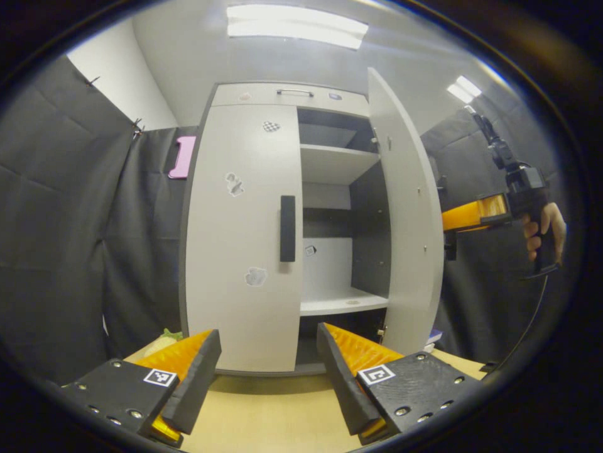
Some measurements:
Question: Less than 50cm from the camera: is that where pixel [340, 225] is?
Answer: Nope

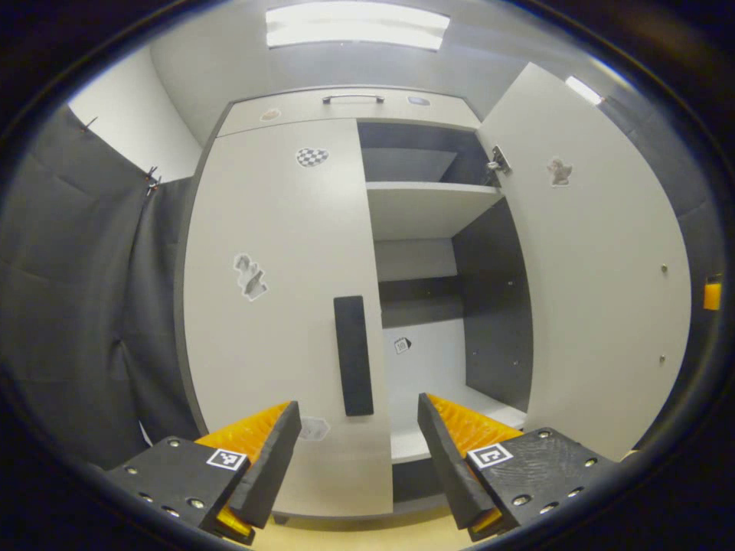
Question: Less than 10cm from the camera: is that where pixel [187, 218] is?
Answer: Nope

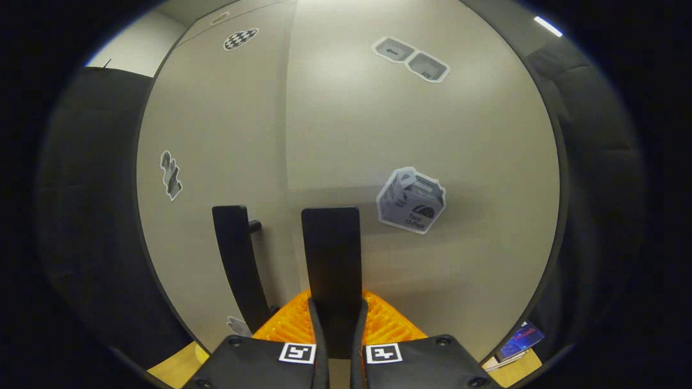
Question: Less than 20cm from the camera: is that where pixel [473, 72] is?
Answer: Yep

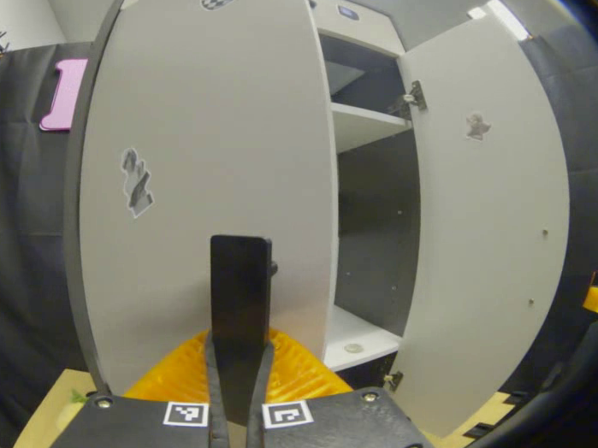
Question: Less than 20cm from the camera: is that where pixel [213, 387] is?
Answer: Yep

